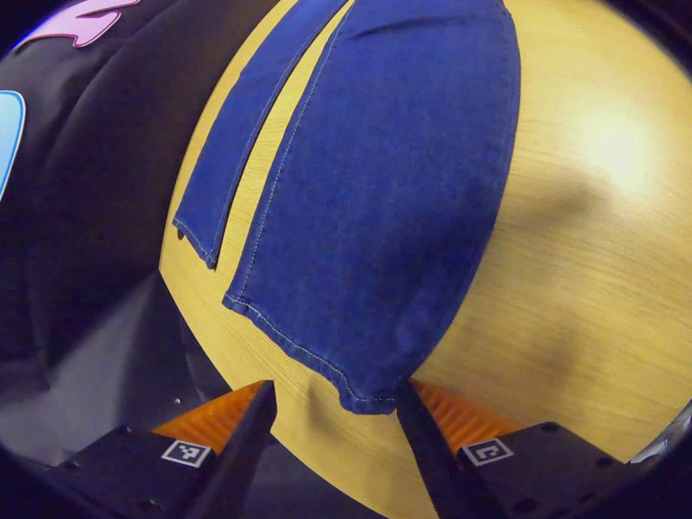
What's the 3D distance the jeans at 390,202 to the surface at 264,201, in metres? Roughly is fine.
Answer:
0.13
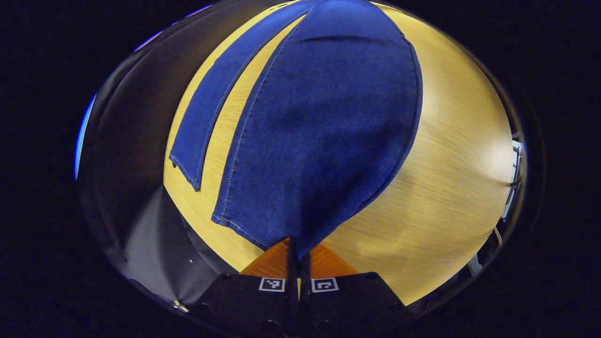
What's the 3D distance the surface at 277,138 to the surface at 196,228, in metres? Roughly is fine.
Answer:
0.30
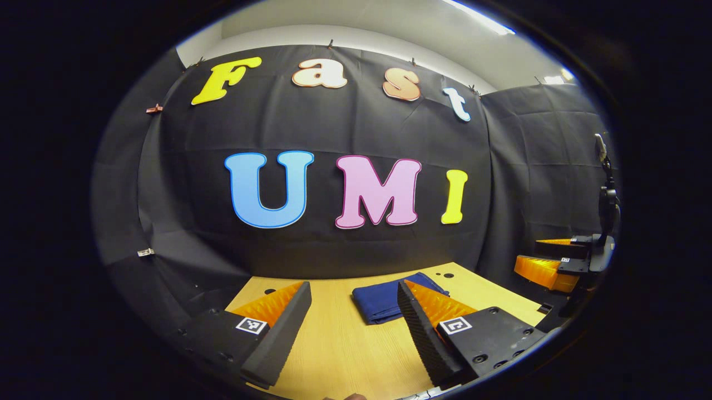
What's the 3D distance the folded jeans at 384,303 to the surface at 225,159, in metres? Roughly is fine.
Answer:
0.79
